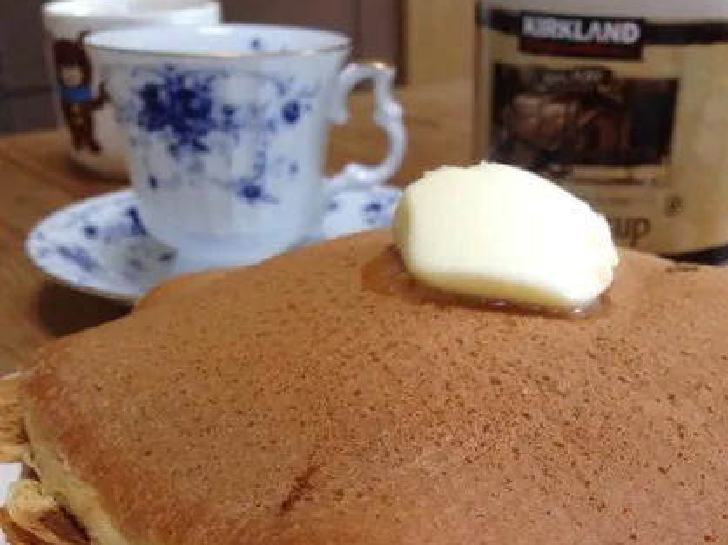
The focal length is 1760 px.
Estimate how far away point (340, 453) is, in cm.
32.4
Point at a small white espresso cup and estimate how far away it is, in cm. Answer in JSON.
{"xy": [237, 133], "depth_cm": 50.3}
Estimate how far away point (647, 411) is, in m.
0.33
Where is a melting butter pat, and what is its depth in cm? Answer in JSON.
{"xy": [504, 237], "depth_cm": 34.7}
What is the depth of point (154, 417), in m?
0.34
